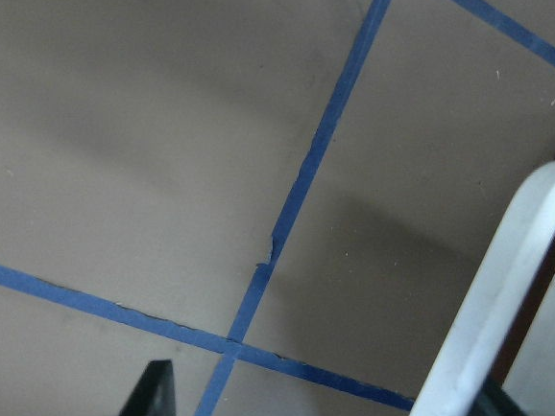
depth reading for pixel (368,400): 0.294 meters
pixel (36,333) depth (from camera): 0.239 meters
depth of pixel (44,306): 0.238 meters
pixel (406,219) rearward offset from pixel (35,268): 0.044 meters
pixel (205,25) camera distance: 0.232 meters
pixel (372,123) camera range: 0.261 meters
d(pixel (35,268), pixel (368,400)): 0.219 meters
